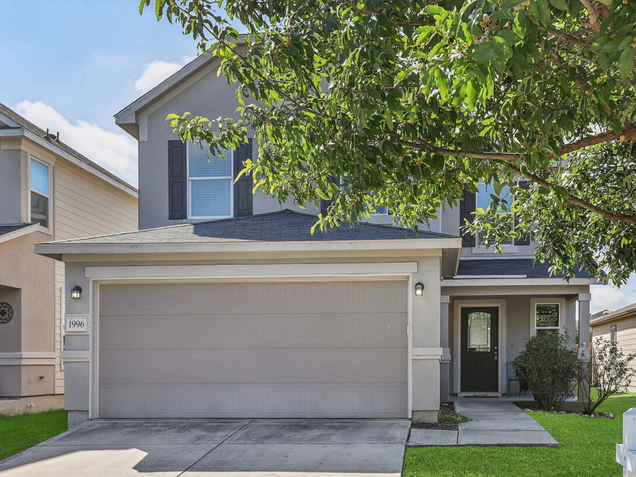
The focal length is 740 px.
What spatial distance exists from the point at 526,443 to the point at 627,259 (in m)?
3.01

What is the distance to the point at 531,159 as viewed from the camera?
4555mm

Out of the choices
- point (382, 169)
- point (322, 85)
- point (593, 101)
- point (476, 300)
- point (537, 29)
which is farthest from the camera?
point (476, 300)

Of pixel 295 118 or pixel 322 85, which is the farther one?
pixel 322 85

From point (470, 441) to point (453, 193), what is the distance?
4.72m

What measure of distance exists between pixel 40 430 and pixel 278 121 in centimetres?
877

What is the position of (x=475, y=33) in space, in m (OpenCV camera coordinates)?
(0.63, -0.82, 2.90)

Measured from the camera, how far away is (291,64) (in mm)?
5206

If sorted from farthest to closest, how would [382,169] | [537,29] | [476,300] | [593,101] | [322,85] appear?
[476,300], [322,85], [382,169], [593,101], [537,29]

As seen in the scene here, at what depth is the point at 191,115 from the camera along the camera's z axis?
48.8ft

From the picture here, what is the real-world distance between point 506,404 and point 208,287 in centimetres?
646

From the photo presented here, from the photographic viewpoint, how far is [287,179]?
6191 mm

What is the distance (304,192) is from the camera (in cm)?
619

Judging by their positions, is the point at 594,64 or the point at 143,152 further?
the point at 143,152

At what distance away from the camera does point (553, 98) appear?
16.2 feet

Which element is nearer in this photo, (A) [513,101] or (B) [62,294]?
(A) [513,101]

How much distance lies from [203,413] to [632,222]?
25.4ft

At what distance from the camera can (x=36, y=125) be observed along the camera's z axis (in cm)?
1699

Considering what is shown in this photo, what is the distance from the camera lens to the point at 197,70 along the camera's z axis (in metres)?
14.6

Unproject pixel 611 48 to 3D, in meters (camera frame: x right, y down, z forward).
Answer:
(1.25, -0.81, 3.04)

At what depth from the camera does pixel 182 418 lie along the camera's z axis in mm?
11468

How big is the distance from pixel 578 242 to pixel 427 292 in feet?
12.5

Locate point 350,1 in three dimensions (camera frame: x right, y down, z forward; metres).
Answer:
(0.22, -1.58, 4.87)
